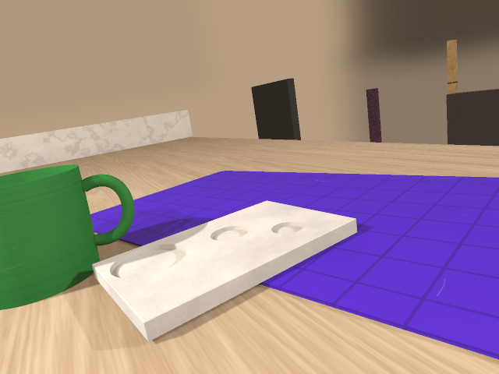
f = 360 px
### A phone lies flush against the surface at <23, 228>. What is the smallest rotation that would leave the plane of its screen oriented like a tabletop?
88 degrees.

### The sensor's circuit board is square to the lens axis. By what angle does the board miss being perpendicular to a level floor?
13 degrees.

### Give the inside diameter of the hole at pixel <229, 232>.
1.2 inches.

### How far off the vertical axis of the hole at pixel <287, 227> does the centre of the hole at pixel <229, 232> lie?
1.8 inches.

